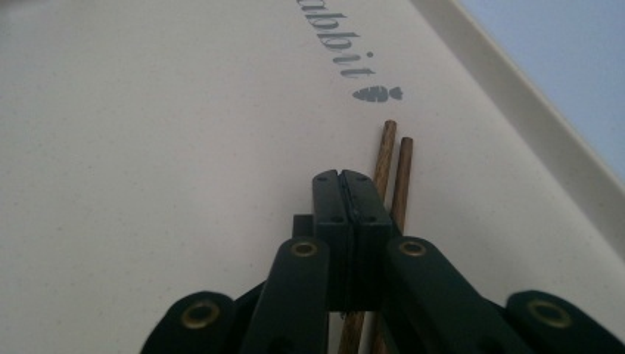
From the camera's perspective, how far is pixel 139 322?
0.102 metres

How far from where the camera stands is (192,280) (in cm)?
10.6

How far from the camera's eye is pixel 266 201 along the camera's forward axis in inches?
4.58

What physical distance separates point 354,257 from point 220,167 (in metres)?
0.068

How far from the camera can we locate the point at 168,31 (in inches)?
5.89

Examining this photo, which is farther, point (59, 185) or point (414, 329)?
point (59, 185)

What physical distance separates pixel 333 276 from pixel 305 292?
2.0cm

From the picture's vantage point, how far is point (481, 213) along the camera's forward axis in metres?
0.112

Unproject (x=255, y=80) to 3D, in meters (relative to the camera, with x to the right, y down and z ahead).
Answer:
(-0.024, -0.041, 0.137)

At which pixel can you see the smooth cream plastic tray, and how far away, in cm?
(146, 183), 12.0 cm

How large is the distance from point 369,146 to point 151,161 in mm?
85

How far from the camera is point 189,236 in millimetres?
112

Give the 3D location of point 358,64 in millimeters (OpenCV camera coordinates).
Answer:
(20, -49, 139)

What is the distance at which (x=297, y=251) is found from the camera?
71 millimetres

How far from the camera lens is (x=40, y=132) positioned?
0.130 metres

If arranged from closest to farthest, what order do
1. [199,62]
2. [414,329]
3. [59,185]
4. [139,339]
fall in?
[414,329], [139,339], [59,185], [199,62]

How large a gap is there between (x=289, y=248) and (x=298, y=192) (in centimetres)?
4.7

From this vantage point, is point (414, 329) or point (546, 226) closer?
point (414, 329)
